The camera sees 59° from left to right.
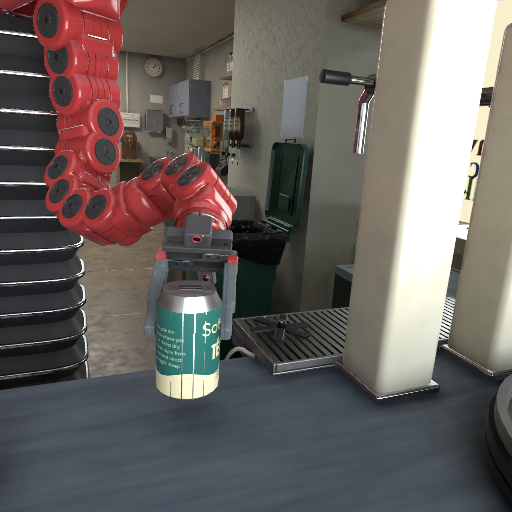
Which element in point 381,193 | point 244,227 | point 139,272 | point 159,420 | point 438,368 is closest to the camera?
point 159,420

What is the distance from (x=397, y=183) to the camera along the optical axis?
498 mm

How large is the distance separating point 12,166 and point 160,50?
671.6 cm

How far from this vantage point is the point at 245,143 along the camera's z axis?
3339 millimetres

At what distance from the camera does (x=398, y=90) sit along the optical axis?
1.608 feet

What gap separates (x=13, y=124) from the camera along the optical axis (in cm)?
96.0

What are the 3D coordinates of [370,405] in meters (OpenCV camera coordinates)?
(0.138, 0.180, 0.543)

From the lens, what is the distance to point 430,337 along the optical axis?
0.554m

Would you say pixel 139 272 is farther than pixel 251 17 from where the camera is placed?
Yes

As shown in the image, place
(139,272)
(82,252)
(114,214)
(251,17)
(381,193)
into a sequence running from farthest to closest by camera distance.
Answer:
1. (82,252)
2. (139,272)
3. (251,17)
4. (114,214)
5. (381,193)

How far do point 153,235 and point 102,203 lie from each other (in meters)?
5.290

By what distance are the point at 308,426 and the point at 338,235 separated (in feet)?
7.296

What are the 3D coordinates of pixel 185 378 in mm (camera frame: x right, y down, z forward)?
(-70, 121, 447)

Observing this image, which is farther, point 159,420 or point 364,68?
point 364,68

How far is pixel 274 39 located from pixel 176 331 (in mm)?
2822

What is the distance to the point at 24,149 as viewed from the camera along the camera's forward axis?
963 millimetres

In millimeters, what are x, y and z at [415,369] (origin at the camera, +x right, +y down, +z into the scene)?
(197, 140, 558)

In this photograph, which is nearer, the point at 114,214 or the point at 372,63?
the point at 114,214

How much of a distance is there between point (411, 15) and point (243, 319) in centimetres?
47.8

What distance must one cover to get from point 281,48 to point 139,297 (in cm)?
214.5

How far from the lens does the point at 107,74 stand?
2.830ft

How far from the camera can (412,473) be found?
434mm

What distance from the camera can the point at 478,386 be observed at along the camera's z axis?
1.974 ft
